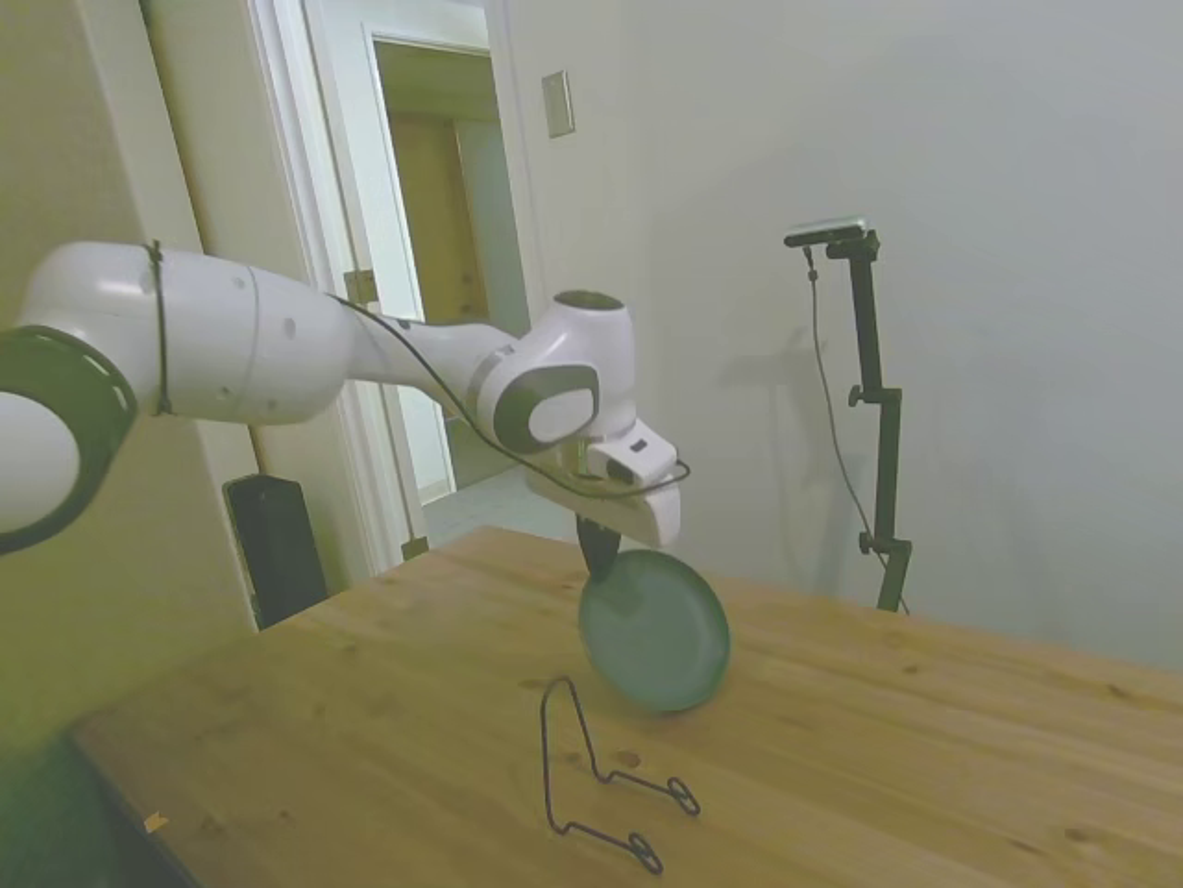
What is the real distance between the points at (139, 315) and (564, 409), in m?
0.33
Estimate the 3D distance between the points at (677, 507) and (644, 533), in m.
0.04
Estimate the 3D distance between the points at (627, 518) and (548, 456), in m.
0.12
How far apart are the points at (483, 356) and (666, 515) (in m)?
0.24
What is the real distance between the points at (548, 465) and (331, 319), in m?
0.36
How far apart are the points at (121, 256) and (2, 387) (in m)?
0.12
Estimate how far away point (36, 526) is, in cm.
35.6
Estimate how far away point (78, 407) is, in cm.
36.6
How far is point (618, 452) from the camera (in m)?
0.72
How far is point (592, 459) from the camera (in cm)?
72.7
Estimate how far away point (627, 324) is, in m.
0.69
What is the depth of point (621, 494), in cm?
75.7
